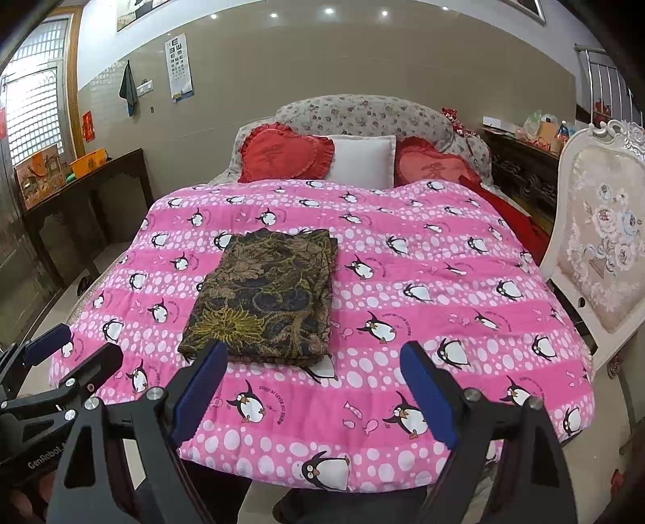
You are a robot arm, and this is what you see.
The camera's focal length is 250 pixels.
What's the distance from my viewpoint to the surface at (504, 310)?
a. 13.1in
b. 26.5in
a.
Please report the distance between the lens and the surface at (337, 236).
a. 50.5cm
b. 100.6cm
a.
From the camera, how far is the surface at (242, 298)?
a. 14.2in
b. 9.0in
a.
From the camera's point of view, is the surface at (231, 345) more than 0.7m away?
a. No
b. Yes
a.
